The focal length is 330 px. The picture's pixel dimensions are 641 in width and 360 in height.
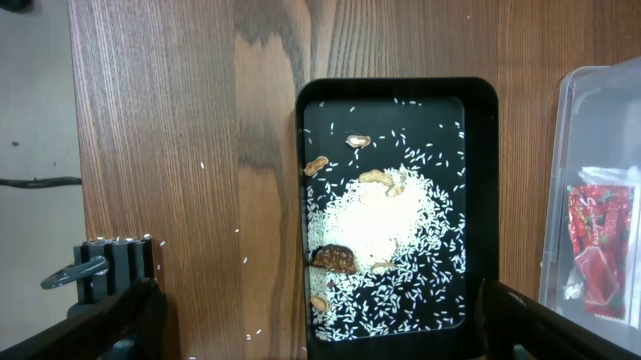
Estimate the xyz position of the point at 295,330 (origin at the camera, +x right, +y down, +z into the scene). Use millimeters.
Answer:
(-26, 155, 335)

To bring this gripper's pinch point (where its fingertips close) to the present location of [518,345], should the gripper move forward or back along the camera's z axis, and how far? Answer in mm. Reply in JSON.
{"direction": "back", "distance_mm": 18}

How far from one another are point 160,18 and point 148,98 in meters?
0.075

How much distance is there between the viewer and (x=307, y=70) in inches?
12.55

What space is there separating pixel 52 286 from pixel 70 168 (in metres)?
0.971

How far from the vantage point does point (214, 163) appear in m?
0.315

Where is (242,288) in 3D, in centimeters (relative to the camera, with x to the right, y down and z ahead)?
(-7.8, 10.8, 32.5)

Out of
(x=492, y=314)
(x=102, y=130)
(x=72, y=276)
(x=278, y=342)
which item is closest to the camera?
(x=492, y=314)

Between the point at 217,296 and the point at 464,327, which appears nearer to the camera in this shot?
the point at 217,296

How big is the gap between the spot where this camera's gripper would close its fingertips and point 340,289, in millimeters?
251

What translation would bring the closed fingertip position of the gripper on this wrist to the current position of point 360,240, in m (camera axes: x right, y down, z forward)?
(0.041, 0.027, 0.234)

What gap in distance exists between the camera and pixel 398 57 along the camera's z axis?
0.328 meters

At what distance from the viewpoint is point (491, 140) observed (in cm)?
30.6

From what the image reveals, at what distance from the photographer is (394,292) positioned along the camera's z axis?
13.38 inches

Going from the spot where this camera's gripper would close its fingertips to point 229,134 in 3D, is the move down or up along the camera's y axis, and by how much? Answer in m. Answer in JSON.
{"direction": "up", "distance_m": 0.079}

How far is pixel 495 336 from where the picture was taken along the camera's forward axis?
0.085 metres

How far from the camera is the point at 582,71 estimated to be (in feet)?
1.145

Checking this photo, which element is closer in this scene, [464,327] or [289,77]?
[289,77]

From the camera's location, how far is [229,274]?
0.323m

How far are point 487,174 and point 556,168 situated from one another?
10.5 cm

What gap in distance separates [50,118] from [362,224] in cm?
117.2

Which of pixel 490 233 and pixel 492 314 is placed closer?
pixel 492 314

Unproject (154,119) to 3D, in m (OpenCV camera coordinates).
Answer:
(-0.157, -0.058, 0.306)

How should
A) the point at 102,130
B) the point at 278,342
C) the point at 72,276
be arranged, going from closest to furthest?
the point at 72,276 < the point at 102,130 < the point at 278,342

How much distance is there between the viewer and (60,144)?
3.403 feet

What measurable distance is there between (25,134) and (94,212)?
1.038 m

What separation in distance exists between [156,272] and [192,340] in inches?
3.06
